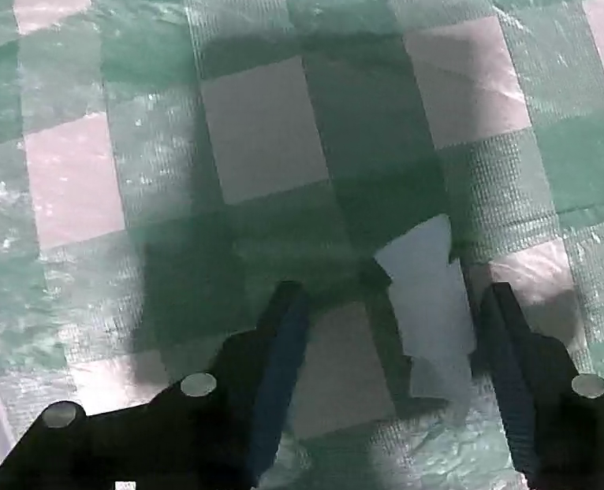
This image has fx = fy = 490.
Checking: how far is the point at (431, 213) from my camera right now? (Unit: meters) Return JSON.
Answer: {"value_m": 0.127}
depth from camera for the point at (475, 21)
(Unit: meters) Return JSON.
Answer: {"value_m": 0.120}
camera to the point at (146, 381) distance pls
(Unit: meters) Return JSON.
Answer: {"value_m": 0.132}
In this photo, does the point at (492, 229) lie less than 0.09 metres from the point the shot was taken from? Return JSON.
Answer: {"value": false}
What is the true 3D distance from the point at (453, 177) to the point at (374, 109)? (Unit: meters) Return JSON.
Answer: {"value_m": 0.029}
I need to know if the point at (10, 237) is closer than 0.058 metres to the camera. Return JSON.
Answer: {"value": false}
